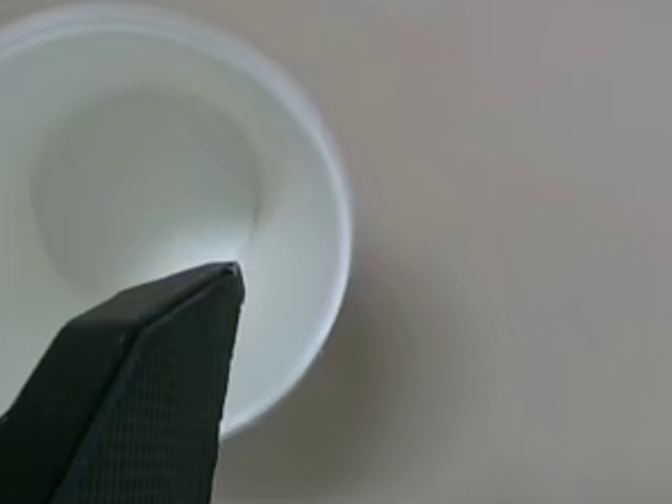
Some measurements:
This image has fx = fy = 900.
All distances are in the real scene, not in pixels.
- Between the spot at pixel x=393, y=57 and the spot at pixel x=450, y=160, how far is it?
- 0.031 m
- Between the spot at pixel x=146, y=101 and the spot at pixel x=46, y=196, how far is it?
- 0.032 m
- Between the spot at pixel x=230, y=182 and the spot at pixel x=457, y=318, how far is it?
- 0.070 m
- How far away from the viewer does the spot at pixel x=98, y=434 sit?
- 0.070 m
